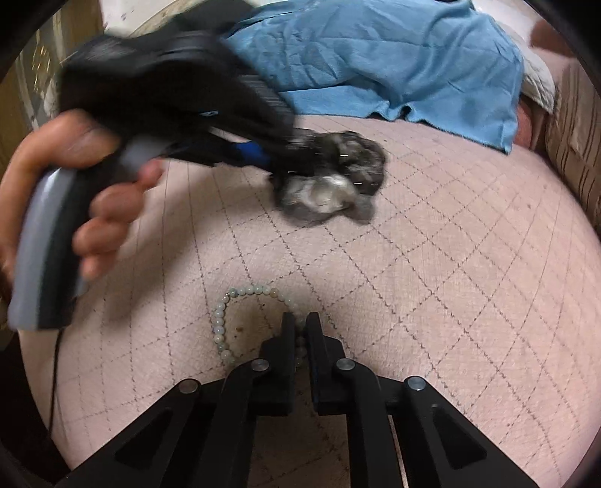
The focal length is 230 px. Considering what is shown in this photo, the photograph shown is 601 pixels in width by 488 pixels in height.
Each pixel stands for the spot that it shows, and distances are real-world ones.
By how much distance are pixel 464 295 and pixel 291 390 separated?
0.128 metres

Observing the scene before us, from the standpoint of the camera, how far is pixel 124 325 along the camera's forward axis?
0.136 metres

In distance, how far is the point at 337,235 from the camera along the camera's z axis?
0.172m

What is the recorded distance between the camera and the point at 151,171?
0.288 feet

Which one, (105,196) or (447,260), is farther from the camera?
(447,260)

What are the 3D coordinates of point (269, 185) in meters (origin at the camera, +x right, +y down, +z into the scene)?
(-0.028, -0.076, 0.226)

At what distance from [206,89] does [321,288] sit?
0.127 meters

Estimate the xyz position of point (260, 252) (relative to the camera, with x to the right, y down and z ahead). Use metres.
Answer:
(-0.026, -0.006, 0.170)

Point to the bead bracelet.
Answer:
(225, 327)

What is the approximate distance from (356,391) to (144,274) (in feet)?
0.609

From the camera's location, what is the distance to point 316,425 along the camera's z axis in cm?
9.2

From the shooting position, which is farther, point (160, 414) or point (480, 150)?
point (480, 150)

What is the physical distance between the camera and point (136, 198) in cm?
8.4

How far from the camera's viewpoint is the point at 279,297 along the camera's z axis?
144mm

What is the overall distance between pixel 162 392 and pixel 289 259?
0.124m

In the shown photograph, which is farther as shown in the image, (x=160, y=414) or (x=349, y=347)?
(x=349, y=347)

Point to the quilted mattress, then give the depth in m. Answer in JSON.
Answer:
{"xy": [451, 263], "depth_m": 0.141}

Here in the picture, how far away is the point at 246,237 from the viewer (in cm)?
18.3

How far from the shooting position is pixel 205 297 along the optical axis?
0.149 metres
